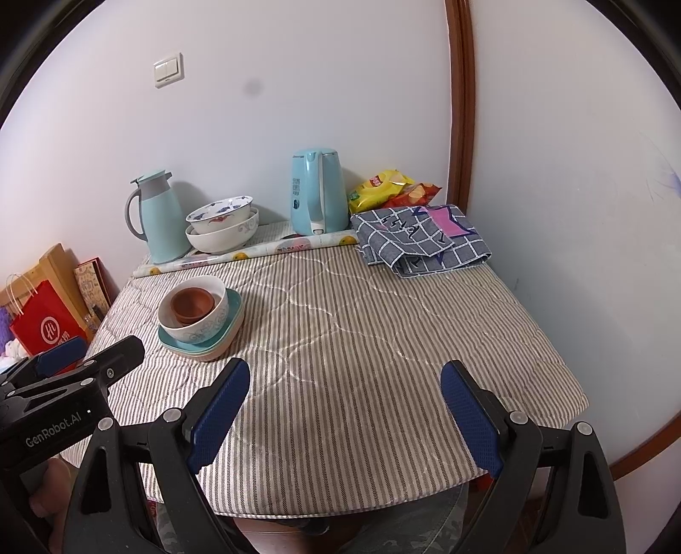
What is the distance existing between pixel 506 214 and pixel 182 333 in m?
0.734

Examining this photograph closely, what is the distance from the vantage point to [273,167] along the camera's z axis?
63.8cm

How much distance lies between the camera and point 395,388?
314 millimetres

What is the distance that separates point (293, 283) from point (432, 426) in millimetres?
348

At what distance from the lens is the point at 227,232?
527 millimetres

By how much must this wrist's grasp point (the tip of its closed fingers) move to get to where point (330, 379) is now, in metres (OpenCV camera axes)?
(-0.021, 0.079, 0.198)

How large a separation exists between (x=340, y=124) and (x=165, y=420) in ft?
2.384

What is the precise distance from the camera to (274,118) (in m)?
0.559

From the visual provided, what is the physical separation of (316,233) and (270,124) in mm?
332

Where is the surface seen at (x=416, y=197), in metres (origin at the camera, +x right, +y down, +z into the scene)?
(0.164, -0.219, 0.575)

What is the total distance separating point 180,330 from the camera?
0.304m

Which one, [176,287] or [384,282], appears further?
[384,282]

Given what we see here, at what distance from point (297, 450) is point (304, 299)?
0.261 metres

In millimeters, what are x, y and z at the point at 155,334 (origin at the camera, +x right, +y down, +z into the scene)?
(-359, 82, 394)

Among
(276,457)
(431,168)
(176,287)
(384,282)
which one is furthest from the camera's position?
(431,168)

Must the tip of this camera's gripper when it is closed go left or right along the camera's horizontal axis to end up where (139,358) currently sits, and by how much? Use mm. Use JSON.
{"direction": "left", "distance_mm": 127}

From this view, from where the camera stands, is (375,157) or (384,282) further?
(375,157)

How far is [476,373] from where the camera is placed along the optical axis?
0.319 meters

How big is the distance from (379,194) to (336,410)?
517 millimetres

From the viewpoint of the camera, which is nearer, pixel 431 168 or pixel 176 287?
pixel 176 287

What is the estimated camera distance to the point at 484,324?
38.9cm

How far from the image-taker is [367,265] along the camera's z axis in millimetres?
528

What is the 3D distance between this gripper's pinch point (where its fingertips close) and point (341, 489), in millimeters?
192

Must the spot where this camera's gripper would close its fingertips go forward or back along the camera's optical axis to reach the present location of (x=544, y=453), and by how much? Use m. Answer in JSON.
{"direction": "back", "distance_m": 0.077}

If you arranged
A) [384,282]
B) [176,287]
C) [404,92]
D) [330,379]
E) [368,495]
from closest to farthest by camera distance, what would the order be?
[368,495]
[330,379]
[176,287]
[384,282]
[404,92]

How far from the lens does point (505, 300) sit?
0.432 metres

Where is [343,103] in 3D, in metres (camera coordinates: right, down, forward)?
(-0.008, -0.494, 0.565)
